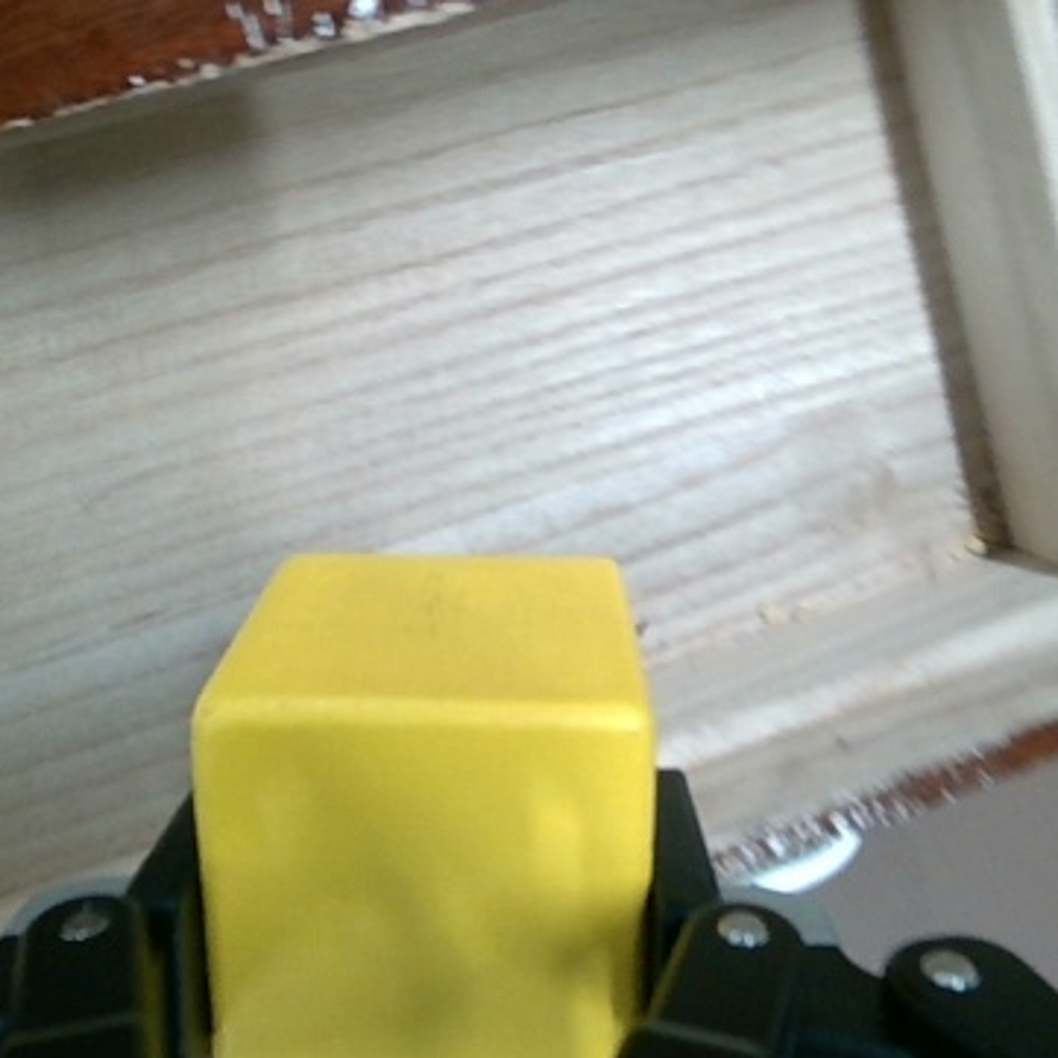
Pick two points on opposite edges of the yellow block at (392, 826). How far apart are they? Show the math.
Real span ≈ 4.8 cm
Edges: (197, 826), (655, 826)
Span in the image = 655 - 197 = 458 px
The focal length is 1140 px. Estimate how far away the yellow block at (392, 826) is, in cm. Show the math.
Depth = focal length × real span / span in the image = 1140 × 4.8 / 458 = 11.9 cm
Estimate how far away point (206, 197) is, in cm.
26.2
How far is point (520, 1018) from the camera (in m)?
0.12
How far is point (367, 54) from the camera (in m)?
0.26
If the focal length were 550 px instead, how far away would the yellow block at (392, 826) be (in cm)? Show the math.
Depth = focal length × real span / span in the image = 550 × 4.8 / 458 = 5.8 cm
